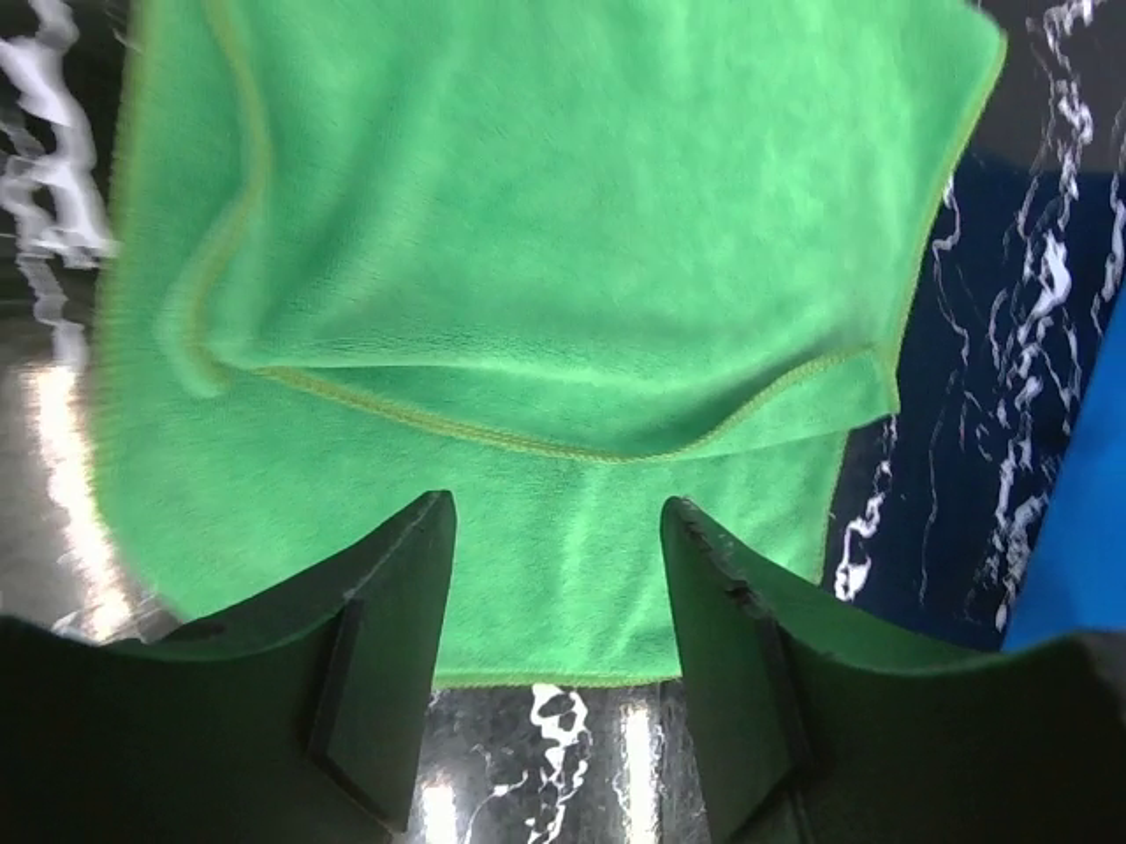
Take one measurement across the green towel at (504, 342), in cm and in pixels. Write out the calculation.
Real span ~ 32.2 cm
Opposite edges: (99, 342), (898, 342)
Apparent span = 898 - 99 = 799 px
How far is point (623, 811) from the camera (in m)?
0.327
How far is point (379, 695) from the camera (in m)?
0.097
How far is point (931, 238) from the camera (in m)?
0.328
